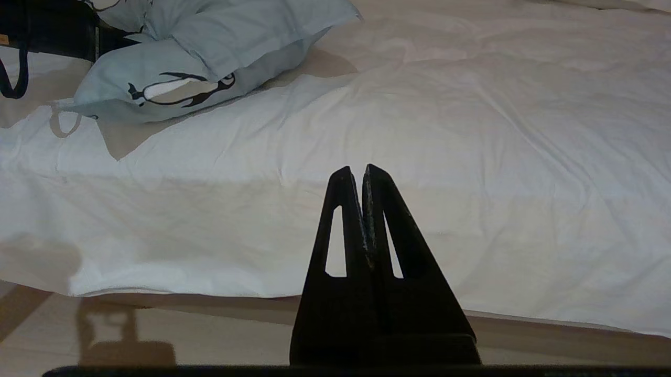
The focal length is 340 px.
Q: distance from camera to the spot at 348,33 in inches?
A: 24.9
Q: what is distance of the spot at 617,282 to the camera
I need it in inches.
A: 16.3
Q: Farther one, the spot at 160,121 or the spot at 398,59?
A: spot at 398,59
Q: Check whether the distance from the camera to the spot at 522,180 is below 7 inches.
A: No
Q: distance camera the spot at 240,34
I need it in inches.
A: 15.4
